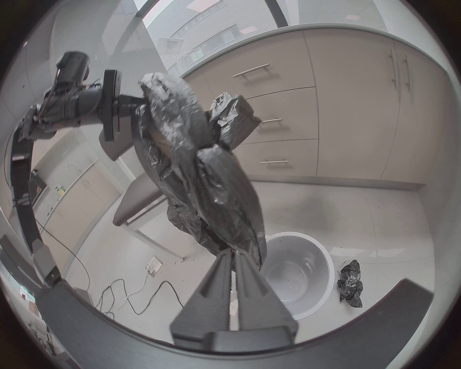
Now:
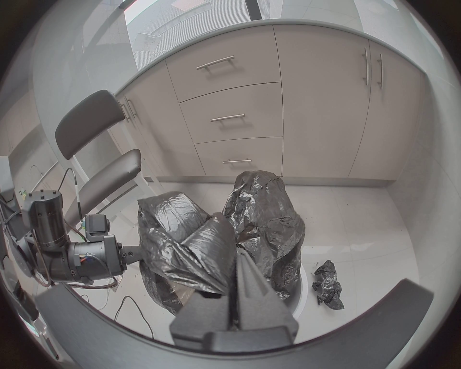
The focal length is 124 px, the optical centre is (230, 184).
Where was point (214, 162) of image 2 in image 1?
[252, 162]
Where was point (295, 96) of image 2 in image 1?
[329, 100]
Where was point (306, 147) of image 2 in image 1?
[341, 149]
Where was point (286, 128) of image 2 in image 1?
[321, 131]
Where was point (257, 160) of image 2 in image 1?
[294, 161]
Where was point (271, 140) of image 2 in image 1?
[307, 142]
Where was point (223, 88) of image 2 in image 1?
[260, 94]
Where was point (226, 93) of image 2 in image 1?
[263, 99]
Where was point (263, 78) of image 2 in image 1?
[298, 84]
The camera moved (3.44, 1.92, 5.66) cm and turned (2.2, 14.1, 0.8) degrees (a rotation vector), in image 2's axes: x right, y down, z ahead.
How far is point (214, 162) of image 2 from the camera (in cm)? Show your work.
In image 1: (252, 162)
Lens distortion: small
Without the rotation = (252, 162) rotated by (-2.2, -14.1, -0.8) degrees = (221, 167)
Shift in x = 221 - 214 = 7 px, too small to triangulate
Estimated depth ~ 69.1 cm
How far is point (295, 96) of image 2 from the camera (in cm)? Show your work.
In image 1: (329, 100)
Lens distortion: too large to triangulate
Estimated depth ~ 36.9 cm
